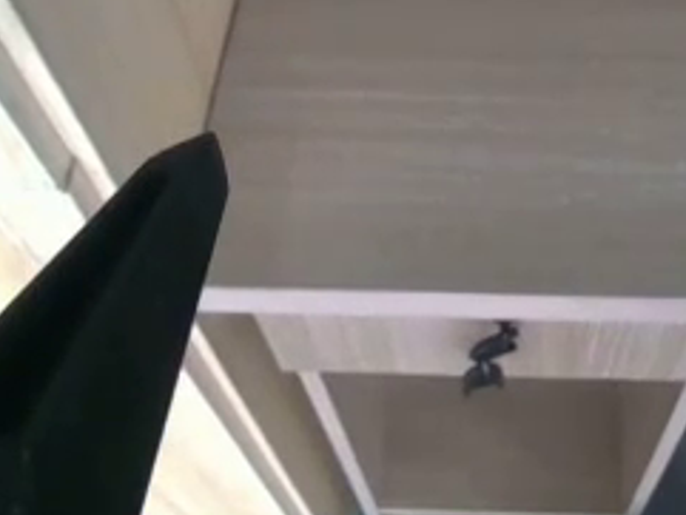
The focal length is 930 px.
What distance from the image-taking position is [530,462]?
1.03m

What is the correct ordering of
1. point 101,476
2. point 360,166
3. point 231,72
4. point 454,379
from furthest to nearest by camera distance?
point 454,379 → point 231,72 → point 360,166 → point 101,476

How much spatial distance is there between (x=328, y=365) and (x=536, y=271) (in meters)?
0.18

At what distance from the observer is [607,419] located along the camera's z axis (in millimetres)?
1044

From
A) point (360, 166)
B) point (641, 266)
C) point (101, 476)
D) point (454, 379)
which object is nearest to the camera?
point (101, 476)

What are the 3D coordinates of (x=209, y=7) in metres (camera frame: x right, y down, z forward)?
(-0.075, -0.143, 0.550)

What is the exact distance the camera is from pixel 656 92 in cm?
52.9

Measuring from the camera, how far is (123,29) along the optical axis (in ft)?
1.42

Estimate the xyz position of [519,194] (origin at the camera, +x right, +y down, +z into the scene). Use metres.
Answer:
(0.096, -0.033, 0.504)

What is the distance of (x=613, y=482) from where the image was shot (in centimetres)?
101.1

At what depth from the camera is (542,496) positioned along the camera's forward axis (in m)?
1.02

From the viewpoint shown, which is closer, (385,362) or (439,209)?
(439,209)

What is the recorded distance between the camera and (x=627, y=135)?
0.52 metres

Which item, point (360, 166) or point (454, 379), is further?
point (454, 379)

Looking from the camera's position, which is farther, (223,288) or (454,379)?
(454,379)

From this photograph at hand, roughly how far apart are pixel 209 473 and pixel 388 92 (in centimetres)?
34.3

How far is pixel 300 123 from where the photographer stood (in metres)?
0.55

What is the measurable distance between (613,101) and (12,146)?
1.050 feet

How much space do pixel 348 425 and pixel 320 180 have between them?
13.60 inches

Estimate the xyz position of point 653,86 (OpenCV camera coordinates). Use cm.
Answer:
(18.2, -9.9, 53.1)

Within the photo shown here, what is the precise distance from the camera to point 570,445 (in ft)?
3.40

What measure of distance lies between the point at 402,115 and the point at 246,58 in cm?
10.4

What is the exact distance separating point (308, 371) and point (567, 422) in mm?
519
